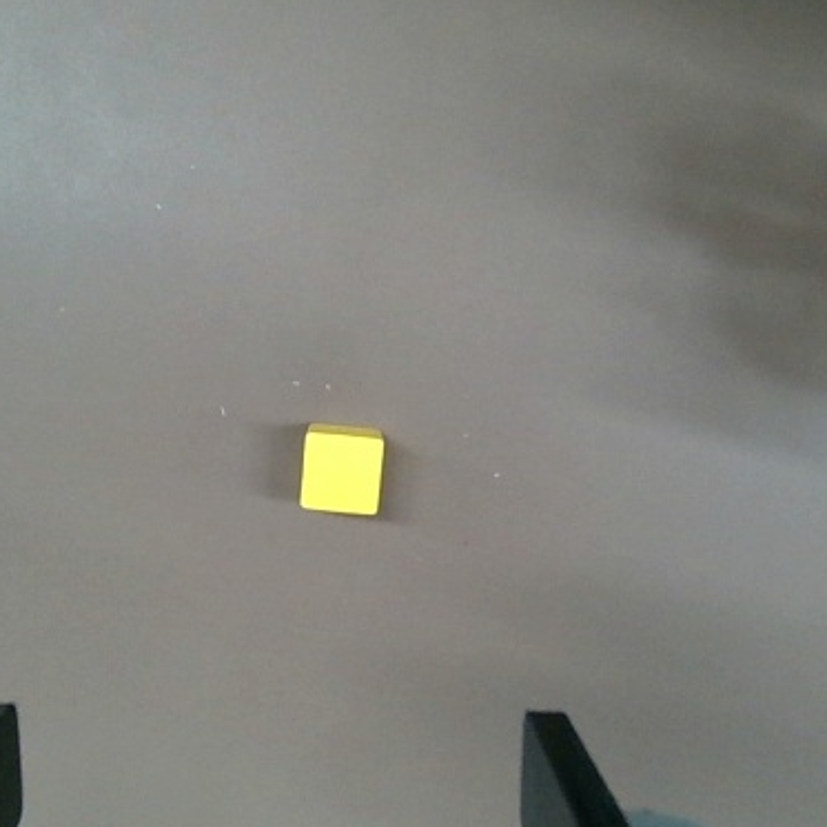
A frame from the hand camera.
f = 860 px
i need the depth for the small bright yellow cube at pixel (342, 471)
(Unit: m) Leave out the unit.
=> 0.541
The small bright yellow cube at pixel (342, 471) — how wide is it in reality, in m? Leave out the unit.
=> 0.047
